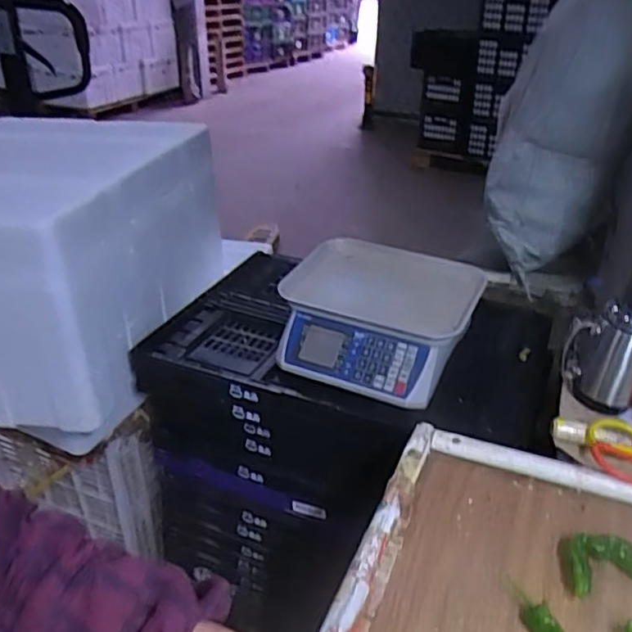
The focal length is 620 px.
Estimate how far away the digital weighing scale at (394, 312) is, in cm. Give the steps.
Opposite edges: (278, 285), (460, 340)
True span: about 29.9 cm
Apparent span = sqrt((460 - 278)^2 + (340 - 285)^2) = 190 px
Depth = focal length * true span / apparent span = 620 * 29.9 / 190 = 97.6 cm
